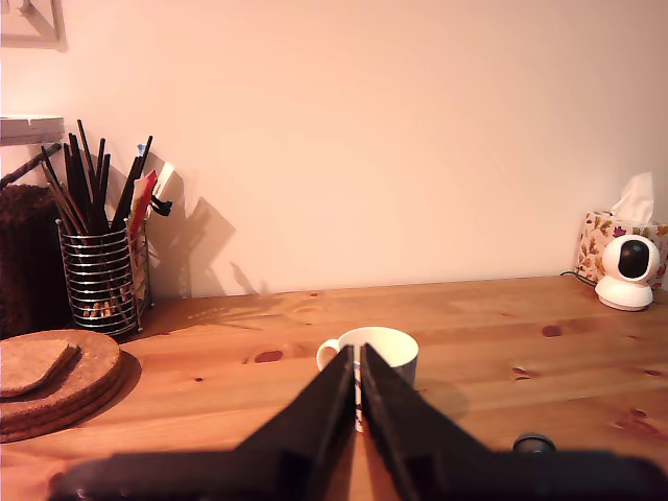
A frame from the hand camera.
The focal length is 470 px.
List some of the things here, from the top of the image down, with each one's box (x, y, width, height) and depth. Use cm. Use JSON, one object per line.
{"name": "black chopstick", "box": [77, 119, 22, 81], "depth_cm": 55.5}
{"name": "black chopstick", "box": [69, 134, 26, 96], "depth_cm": 54.4}
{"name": "black chopstick", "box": [63, 143, 26, 92], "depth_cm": 54.2}
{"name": "black chopstick", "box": [41, 147, 43, 88], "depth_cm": 55.5}
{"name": "black chopstick", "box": [111, 157, 31, 75], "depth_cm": 58.4}
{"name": "dark brown fuzzy object", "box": [0, 185, 71, 154], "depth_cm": 55.0}
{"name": "floral tissue box", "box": [574, 212, 94, 76], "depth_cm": 79.5}
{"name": "metal wire utensil holder", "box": [56, 219, 96, 117], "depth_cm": 58.2}
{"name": "white security camera", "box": [595, 235, 65, 76], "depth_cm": 71.0}
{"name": "small black round object", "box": [618, 240, 32, 39], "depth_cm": 70.3}
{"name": "round cork trivet", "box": [0, 330, 122, 112], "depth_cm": 49.1}
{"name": "round cork trivet", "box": [0, 377, 124, 66], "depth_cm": 46.1}

